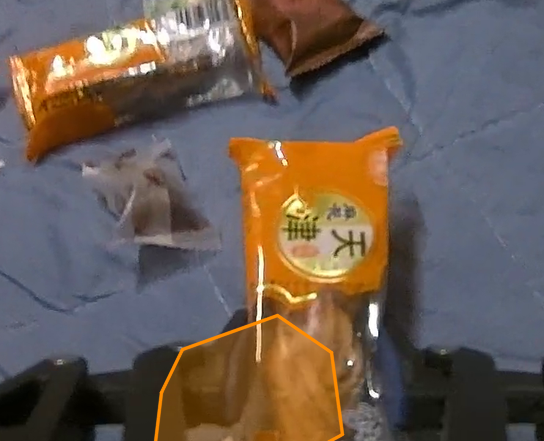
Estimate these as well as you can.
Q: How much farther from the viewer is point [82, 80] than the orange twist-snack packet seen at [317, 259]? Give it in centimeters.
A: 9.7
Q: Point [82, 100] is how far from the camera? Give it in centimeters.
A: 24.3
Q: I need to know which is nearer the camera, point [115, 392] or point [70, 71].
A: point [115, 392]
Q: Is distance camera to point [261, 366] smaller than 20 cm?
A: Yes
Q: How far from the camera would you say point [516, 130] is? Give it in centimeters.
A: 21.8
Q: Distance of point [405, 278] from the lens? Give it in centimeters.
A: 20.0
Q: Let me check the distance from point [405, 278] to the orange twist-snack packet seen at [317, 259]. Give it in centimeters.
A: 7.1
